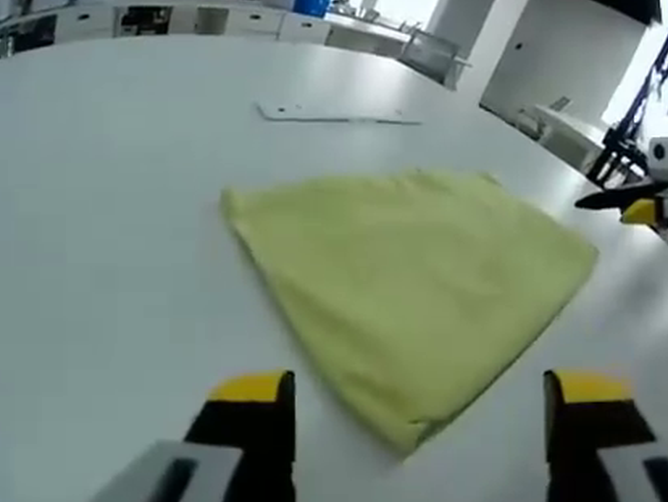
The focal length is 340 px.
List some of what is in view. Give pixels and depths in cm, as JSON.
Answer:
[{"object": "yellow garment", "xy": [409, 281], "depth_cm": 23.7}]

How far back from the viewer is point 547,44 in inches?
141.77

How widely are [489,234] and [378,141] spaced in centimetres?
20.5

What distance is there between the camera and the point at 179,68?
49.2 cm

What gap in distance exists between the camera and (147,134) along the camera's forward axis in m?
0.309

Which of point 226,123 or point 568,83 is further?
point 568,83

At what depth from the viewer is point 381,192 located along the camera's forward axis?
32.2 cm

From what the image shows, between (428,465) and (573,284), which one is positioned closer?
(428,465)

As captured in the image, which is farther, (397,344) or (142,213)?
(142,213)

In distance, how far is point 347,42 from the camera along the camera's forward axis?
9.149 ft

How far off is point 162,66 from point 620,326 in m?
0.765

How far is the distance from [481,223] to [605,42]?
5.244 m

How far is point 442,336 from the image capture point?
0.205 m

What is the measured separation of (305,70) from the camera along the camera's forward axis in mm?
645

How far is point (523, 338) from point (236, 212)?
23.5cm

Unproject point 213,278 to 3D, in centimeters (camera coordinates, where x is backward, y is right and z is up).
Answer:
(-20.4, -7.6, -1.7)

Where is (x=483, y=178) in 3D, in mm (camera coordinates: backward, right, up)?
(-431, 205, 101)

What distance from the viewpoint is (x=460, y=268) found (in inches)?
10.37
